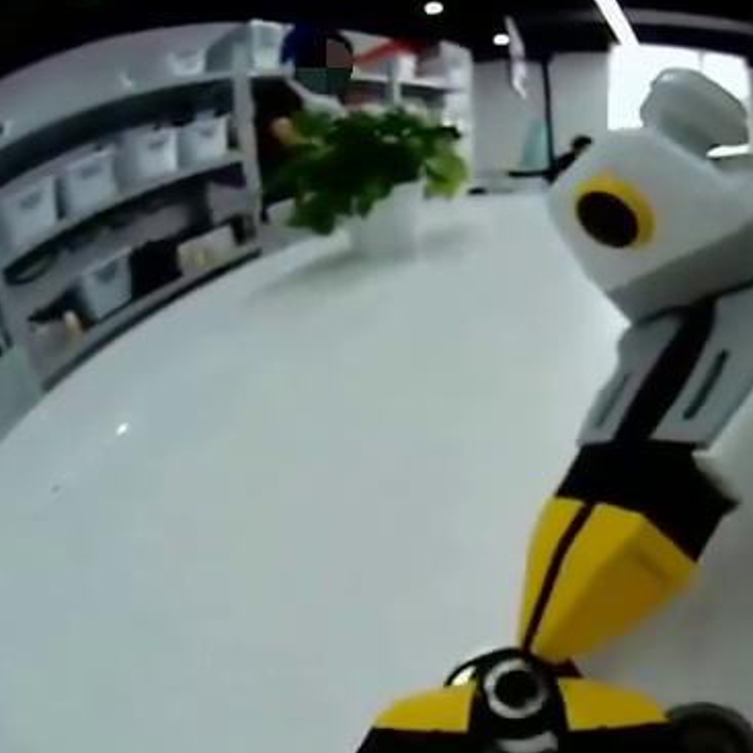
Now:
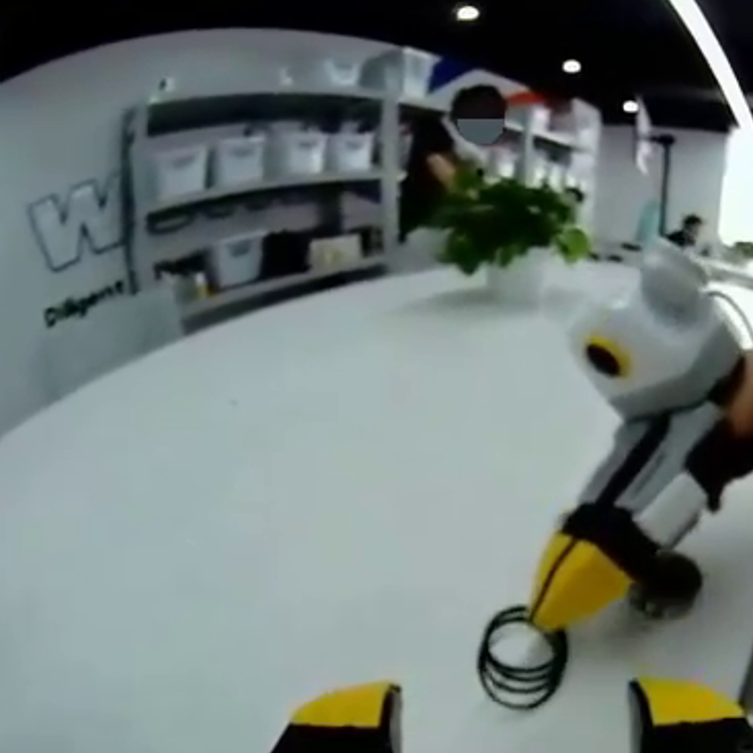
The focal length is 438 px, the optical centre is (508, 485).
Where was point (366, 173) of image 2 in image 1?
[223, 158]
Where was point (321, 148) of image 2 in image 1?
[172, 144]
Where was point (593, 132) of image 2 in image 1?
[465, 71]
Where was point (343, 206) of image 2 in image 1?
[209, 199]
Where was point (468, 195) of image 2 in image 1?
[311, 143]
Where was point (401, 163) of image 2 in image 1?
[257, 139]
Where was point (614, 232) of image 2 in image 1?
[498, 163]
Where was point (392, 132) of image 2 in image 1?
[247, 109]
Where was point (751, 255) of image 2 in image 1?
hidden
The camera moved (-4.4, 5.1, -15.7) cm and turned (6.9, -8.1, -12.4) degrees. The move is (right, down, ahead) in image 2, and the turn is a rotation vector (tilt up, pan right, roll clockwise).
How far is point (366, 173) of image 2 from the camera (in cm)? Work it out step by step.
In image 1: (223, 158)
Lens distortion: too large to triangulate
Depth: about 179.2 cm
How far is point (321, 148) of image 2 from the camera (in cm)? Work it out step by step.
In image 1: (172, 144)
Lens distortion: too large to triangulate
Depth: about 157.2 cm
